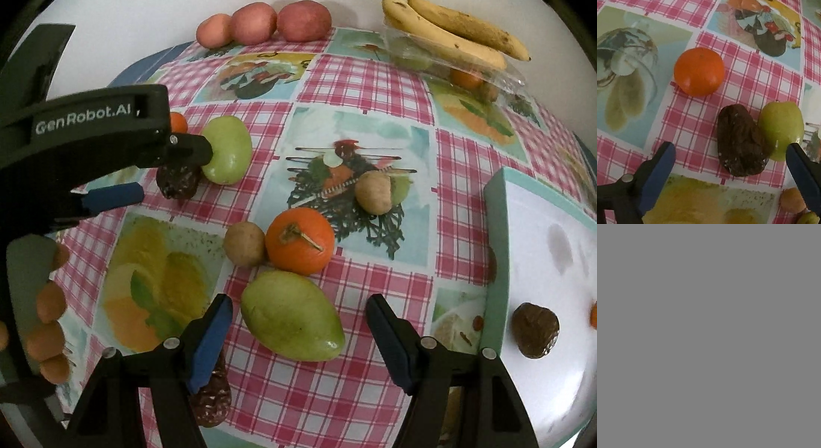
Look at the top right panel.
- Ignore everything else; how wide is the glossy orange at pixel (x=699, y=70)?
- 37 millimeters
